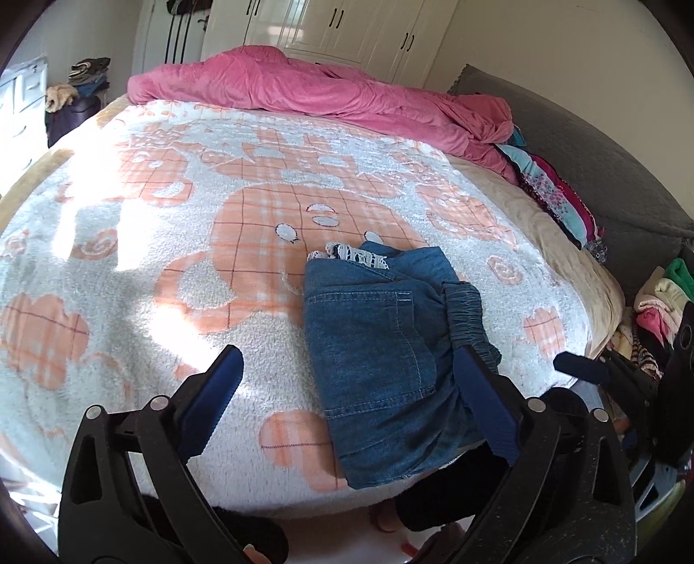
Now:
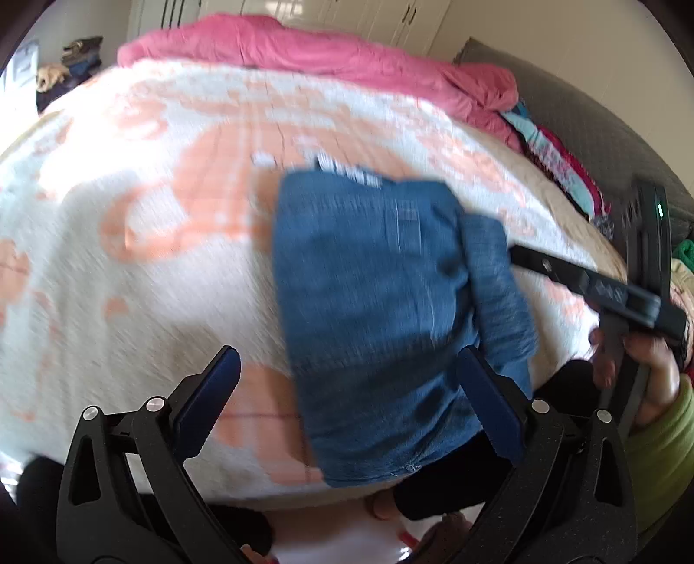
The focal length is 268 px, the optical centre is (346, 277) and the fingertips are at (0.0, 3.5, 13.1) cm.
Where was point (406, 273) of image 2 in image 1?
[402, 346]
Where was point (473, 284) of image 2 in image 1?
[451, 352]
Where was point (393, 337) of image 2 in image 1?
[393, 393]
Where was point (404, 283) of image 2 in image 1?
[400, 354]
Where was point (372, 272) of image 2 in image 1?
[378, 347]
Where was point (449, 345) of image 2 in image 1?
[434, 395]
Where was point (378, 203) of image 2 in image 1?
[383, 292]
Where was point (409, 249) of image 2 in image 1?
[405, 327]
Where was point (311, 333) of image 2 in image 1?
[339, 392]
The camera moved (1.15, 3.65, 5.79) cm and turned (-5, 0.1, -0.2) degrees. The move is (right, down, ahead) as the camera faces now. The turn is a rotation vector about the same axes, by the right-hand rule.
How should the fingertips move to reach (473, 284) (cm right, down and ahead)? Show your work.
In image 1: (451, 352)
Lens distortion: too large to triangulate
Depth by eye ≈ 13.5 cm
Right of the camera ≈ 6.9 cm
Down from the camera ≈ 0.4 cm
Offset = (right, down, depth) - fingertips = (6.9, 0.4, 13.5) - (0.0, 3.5, 13.1) = (6.9, -3.1, 0.4) cm
Would the fingertips close on that exact spot? no
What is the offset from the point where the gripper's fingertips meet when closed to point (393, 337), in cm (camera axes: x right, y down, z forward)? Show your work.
In image 1: (393, 393)
Lens distortion: too large to triangulate
Depth by eye ≈ 11.3 cm
Right of the camera = (x - centre x) · depth / focal length = (393 - 346) · 11.3 / 268 = 2.0 cm
Down from the camera = (y - centre y) · depth / focal length = (337 - 277) · 11.3 / 268 = 2.5 cm
Offset = (right, down, depth) - fingertips = (2.0, 2.5, 11.3) - (0.0, 3.5, 13.1) = (2.0, -1.0, -1.8) cm
Would the fingertips close on that exact spot? maybe
